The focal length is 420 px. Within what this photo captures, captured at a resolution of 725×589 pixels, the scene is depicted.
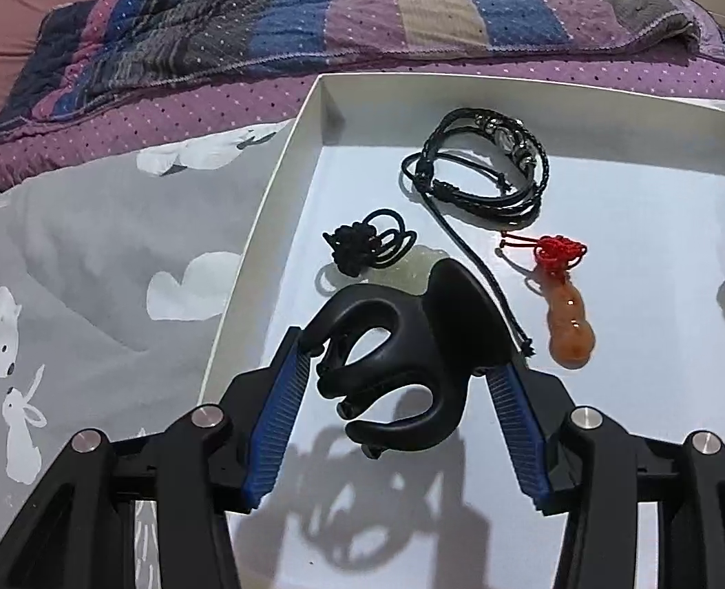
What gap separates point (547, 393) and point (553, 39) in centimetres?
83.4

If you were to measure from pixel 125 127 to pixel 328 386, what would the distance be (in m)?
0.923

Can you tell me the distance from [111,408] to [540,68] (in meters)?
0.829

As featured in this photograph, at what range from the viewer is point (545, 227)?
18.6 centimetres

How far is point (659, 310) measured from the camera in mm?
157

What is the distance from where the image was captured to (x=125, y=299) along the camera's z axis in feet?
0.634

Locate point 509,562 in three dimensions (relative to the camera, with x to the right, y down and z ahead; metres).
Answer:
(0.048, 0.096, 0.122)

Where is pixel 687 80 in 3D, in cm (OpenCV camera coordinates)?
(69.6, -43.2, 62.7)

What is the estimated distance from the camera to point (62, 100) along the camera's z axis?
0.831m

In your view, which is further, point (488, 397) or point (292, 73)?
point (292, 73)

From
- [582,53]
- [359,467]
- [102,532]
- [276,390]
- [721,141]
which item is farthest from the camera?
[582,53]

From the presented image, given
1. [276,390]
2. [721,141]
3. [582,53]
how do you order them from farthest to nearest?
[582,53]
[721,141]
[276,390]

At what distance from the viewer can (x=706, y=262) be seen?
163 millimetres

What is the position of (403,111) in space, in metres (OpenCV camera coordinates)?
(0.022, -0.100, 0.218)

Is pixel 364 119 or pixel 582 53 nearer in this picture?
pixel 364 119

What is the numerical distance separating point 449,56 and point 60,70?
1.127m

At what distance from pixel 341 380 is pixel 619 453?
62mm

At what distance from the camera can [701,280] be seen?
159 millimetres

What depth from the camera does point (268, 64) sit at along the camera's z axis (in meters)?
0.738

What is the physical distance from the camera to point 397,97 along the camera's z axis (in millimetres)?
214

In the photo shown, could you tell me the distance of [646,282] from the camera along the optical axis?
165mm

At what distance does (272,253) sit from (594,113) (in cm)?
18.5

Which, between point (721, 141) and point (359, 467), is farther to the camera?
point (721, 141)
